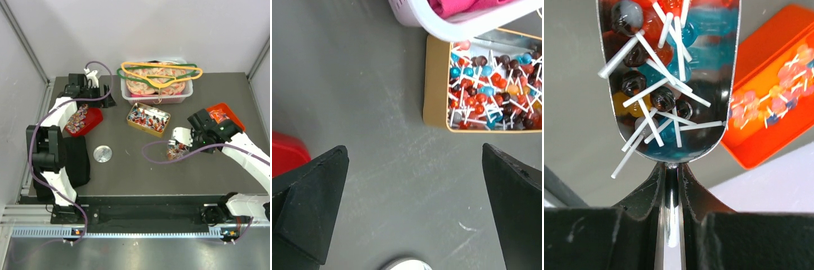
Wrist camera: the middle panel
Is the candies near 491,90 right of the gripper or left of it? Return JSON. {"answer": "right"}
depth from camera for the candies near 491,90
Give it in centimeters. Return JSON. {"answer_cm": 31.6}
